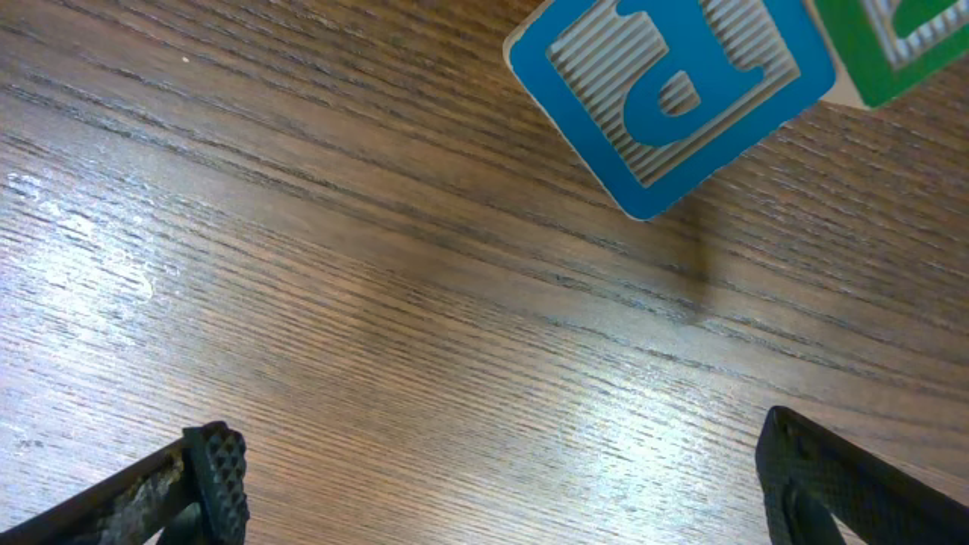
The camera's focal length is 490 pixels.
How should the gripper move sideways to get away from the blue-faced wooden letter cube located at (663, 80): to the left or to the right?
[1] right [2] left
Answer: 2
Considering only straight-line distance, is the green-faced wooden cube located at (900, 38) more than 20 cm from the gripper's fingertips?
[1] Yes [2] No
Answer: 2
